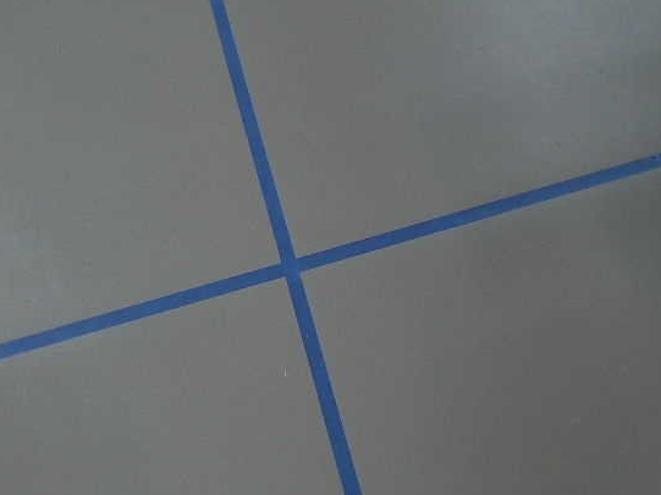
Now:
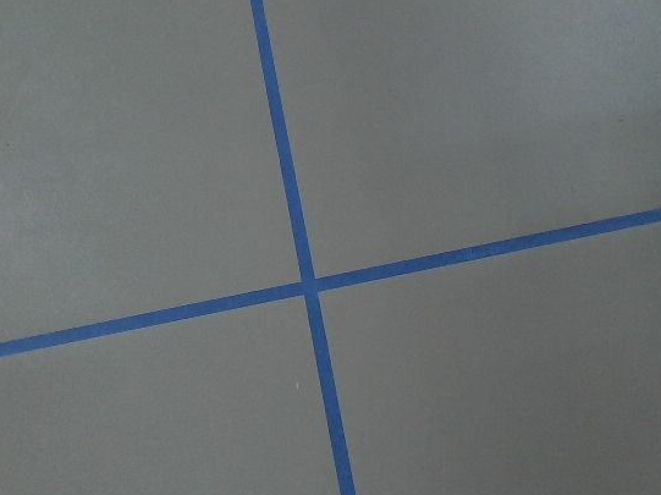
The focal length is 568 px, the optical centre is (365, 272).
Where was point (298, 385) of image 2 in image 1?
[287, 373]
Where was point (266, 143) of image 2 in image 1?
[232, 122]
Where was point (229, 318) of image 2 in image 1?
[205, 308]
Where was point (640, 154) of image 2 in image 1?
[625, 103]
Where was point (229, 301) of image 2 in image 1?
[204, 290]
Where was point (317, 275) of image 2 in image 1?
[297, 255]
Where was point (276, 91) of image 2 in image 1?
[239, 68]
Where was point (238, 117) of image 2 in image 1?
[200, 98]
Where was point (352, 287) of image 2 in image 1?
[336, 264]
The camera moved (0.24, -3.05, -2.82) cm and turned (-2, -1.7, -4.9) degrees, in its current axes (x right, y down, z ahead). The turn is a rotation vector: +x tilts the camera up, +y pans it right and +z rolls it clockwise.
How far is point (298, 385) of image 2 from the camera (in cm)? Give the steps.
In image 1: (287, 373)
Lens distortion: small
Corrected for the turn = (287, 373) rotated by (2, 1.7, 4.9) degrees = (297, 346)
Parallax in y = 346 - 385 = -39 px
Pixels from centre = 346 - 272 = 74 px
Depth = (focal length * move down - pixels from centre * move ahead) / parallax = (568 * (-3.05) - 74 * (-2.82)) / (-39) = (-1732.4 - (-208.68)) / (-39) = -1523.72 / (-39) = 39.1 cm
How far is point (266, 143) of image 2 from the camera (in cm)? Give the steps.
In image 1: (232, 122)
Lens distortion: small
Corrected for the turn = (232, 122) rotated by (2, 1.7, 4.9) degrees = (263, 91)
Parallax in y = 91 - 143 = -52 px
Pixels from centre = 91 - 272 = -181 px
Depth = (focal length * move down - pixels from centre * move ahead) / parallax = (568 * (-3.05) - (-181) * (-2.82)) / (-52) = (-1732.4 - 510.42) / (-52) = -2242.82 / (-52) = 43.1 cm
